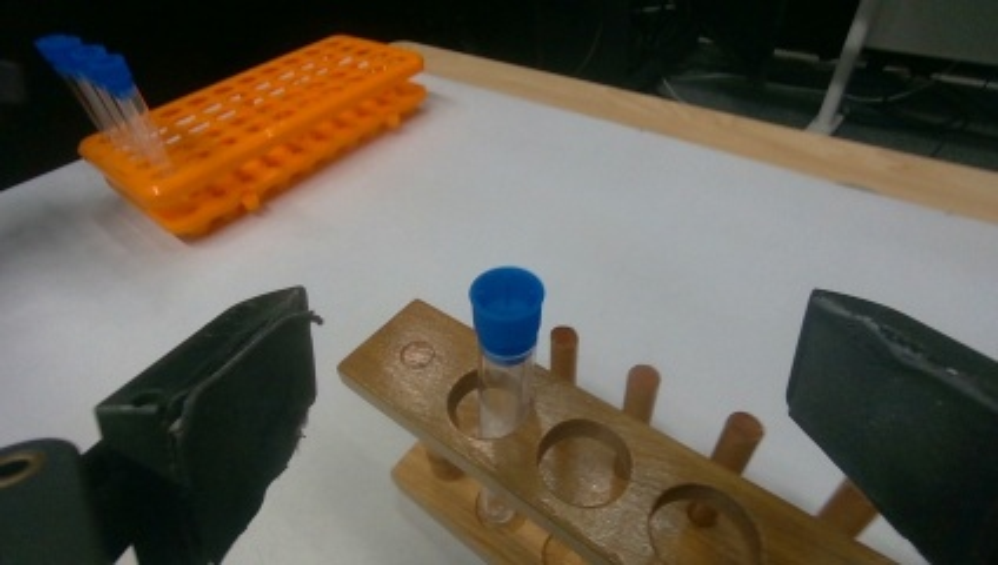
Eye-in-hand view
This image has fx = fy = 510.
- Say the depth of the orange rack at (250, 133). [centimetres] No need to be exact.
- About 36 cm from the camera.
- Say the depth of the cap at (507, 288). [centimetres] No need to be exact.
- About 11 cm from the camera.
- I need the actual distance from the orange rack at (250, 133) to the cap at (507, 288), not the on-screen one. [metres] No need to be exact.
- Roughly 0.32 m in a straight line.
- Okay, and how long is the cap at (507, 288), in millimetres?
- 20 mm or so.
